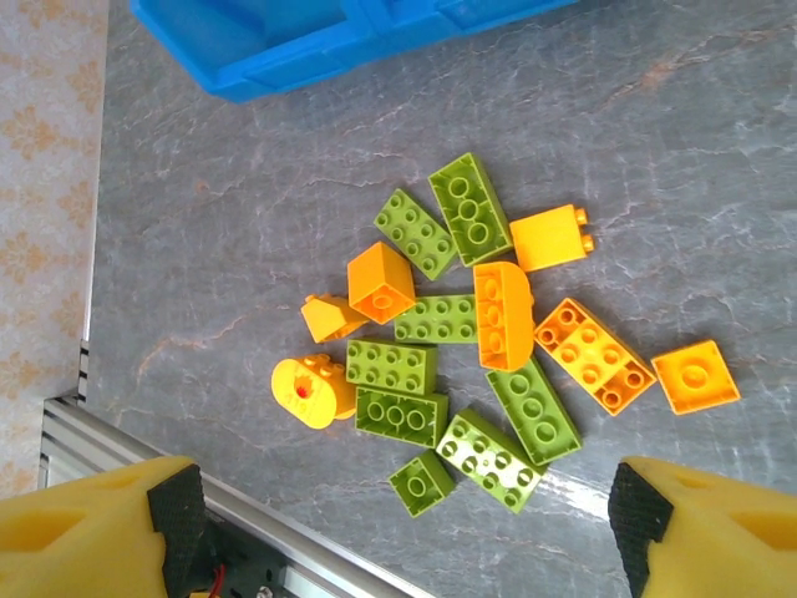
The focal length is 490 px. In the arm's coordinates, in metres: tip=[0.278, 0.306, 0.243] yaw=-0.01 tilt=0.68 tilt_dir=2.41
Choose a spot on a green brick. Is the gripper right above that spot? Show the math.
Green brick: at (549, 436)
Spot straight below the gripper: (596, 350)
Gap right in the image: about -0.027 m
Gap up in the image: about -0.056 m
Image right, in the arm's axes = (cos(yaw), sin(yaw)) = (cos(-0.01), sin(-0.01)) = (1.000, -0.010)
Image up, in the arm's axes = (-sin(yaw), cos(yaw)) = (0.010, 1.000)
Move = gap right * image right + gap up * image up = -0.027 * (1.000, -0.010) + (-0.056) * (0.010, 1.000) = (-0.028, -0.056) m
New position = tip + move = (0.278, 0.306) + (-0.028, -0.056) = (0.250, 0.250) m
Distance to move = sqrt((-0.028)^2 + (-0.056)^2) = 0.063 m
Lined up (within 0.02 m)? 0.063 >= 0.02, so no
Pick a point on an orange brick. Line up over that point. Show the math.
Orange brick: at (693, 373)
Spot straight below the gripper: (596, 350)
Gap right in the image: about 0.047 m
Gap up in the image: about -0.011 m
Image right, in the arm's axes = (cos(yaw), sin(yaw)) = (cos(-0.01), sin(-0.01)) = (1.000, -0.010)
Image up, in the arm's axes = (-sin(yaw), cos(yaw)) = (0.010, 1.000)
Move = gap right * image right + gap up * image up = 0.047 * (1.000, -0.010) + (-0.011) * (0.010, 1.000) = (0.047, -0.011) m
New position = tip + move = (0.278, 0.306) + (0.047, -0.011) = (0.325, 0.295) m
Distance to move = sqrt(0.047^2 + (-0.011)^2) = 0.048 m
Lined up before the move (within 0.02 m)? 0.048 >= 0.02, so no
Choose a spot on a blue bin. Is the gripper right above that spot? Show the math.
Blue bin: at (287, 50)
Spot straight below the gripper: (596, 350)
Gap right in the image: about -0.186 m
Gap up in the image: about 0.191 m
Image right, in the arm's axes = (cos(yaw), sin(yaw)) = (cos(-0.01), sin(-0.01)) = (1.000, -0.010)
Image up, in the arm's axes = (-sin(yaw), cos(yaw)) = (0.010, 1.000)
Move = gap right * image right + gap up * image up = -0.186 * (1.000, -0.010) + 0.191 * (0.010, 1.000) = (-0.184, 0.193) m
New position = tip + move = (0.278, 0.306) + (-0.184, 0.193) = (0.094, 0.499) m
Distance to move = sqrt((-0.184)^2 + 0.193^2) = 0.267 m
Lined up (within 0.02 m)? 0.267 >= 0.02, so no
